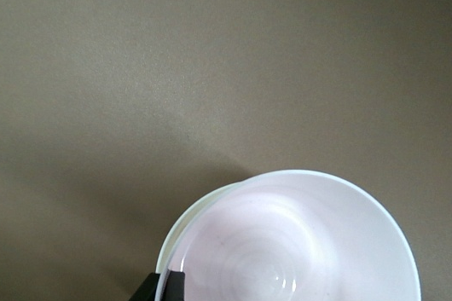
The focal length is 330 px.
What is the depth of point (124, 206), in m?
0.224
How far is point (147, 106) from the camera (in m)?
0.217
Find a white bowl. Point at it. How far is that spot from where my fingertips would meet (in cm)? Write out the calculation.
Where the fingertips would meet: pixel (161, 291), depth: about 16.4 cm
White bowl: pixel (292, 250), depth: about 19.4 cm
Forward = object depth - fingertip depth = 19.4 - 16.4 = 3.0 cm
Right of the fingertips: about 7.5 cm
Down from the fingertips: about -1.3 cm
Total distance = sqrt(forward^2 + right^2 + down^2) = sqrt(3.0^2 + 7.5^2 + (-1.3)^2) = 8.2 cm
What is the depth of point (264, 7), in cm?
21.3
